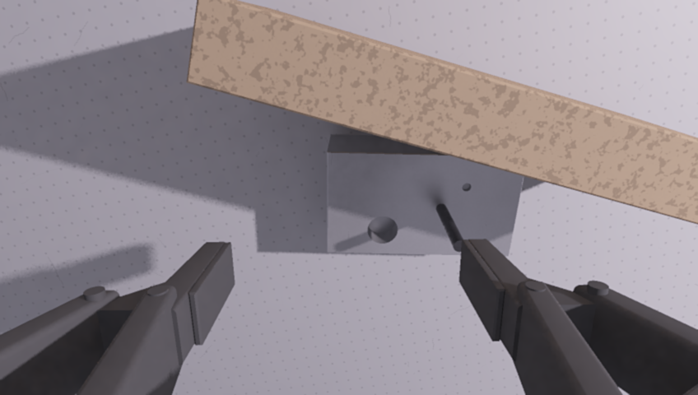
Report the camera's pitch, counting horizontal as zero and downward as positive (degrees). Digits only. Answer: 68
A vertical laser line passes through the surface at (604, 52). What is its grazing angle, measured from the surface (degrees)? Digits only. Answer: 90
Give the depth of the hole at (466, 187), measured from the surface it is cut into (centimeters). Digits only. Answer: 0.3
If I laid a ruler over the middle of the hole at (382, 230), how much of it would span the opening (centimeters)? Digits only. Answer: 1.7
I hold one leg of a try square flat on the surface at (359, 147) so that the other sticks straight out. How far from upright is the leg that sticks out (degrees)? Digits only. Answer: 90
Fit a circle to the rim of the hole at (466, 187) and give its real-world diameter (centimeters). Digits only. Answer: 0.5
